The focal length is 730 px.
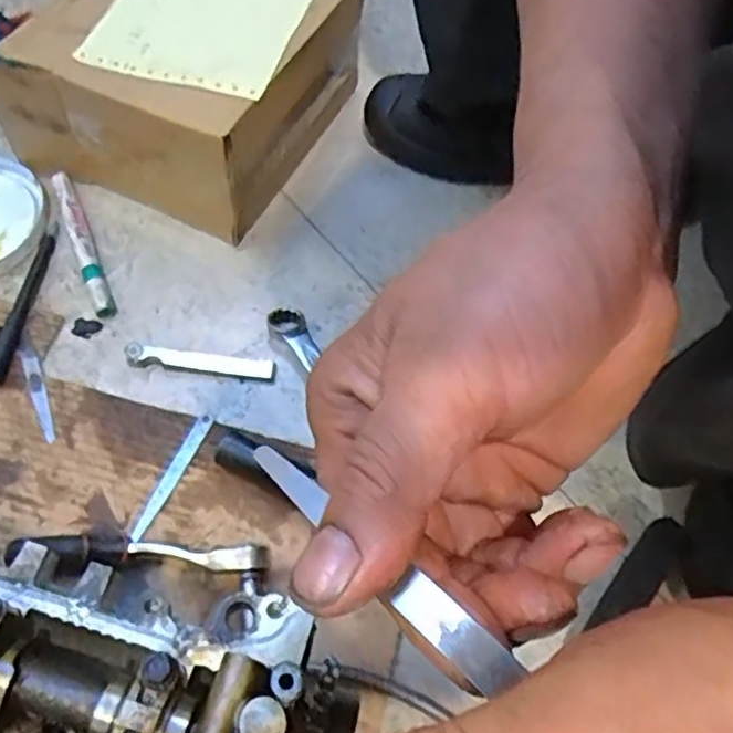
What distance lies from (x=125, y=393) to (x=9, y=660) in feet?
0.780

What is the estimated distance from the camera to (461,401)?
158mm

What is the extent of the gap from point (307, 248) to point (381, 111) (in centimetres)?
13.8

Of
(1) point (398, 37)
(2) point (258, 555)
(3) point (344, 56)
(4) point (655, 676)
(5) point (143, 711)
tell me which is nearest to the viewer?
(4) point (655, 676)

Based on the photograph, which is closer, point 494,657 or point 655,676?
point 655,676

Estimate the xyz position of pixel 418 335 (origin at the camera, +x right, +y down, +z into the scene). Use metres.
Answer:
(0.012, -0.007, 0.166)

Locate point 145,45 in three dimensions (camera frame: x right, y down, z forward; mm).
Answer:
(-160, -232, 518)

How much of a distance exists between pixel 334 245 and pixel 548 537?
0.438 m

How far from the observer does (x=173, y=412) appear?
49.4 centimetres

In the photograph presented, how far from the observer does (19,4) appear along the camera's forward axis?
0.711 metres

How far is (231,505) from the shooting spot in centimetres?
46.1

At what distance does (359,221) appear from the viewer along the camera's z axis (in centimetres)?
60.2

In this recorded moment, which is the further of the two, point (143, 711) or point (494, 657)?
point (143, 711)

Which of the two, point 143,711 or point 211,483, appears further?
point 211,483

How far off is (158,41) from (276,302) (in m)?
0.208

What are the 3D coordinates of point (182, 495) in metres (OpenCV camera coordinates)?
(-0.118, 0.083, 0.462)

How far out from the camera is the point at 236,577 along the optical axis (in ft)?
1.428

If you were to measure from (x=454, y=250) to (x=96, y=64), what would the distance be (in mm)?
432

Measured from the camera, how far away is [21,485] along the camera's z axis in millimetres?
454

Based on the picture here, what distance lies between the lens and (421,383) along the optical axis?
159 millimetres

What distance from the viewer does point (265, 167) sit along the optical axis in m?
0.553

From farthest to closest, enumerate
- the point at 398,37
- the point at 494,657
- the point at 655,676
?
1. the point at 398,37
2. the point at 494,657
3. the point at 655,676
